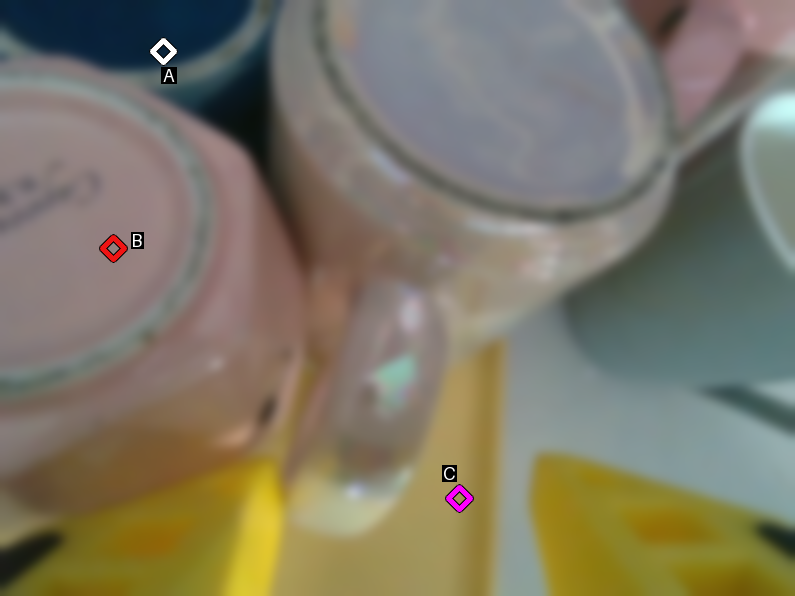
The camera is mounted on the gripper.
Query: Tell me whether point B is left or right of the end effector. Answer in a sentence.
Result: With respect to the fingers, point B is located on the left.
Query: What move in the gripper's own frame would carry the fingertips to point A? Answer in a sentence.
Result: In gripper coordinates, the offset from the fingertips to point A is 2.1 inches to the left, 2.9 inches up and 2.0 inches forward.
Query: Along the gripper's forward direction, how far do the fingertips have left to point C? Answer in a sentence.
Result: In the gripper's forward direction, the gap from the tips to point C measures 2.2 inches.
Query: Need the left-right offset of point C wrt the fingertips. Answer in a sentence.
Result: For the fingers to line up with point C, the hand should shift 0.8 inches to the right.
